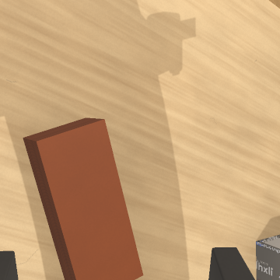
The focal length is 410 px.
less depth (the spot at pixel column 219, row 225 vs the block at column 84, row 201): block at column 84, row 201
the spot at pixel column 248, row 229 depth value (mm): 291
depth order the spot at pixel column 18, row 152 vs the spot at pixel column 263, row 64 - farther: spot at pixel column 263, row 64
the block at column 84, row 201 → the spot at pixel column 219, row 225 length (mm): 114
range to the spot at pixel column 181, row 72 (mm): 251
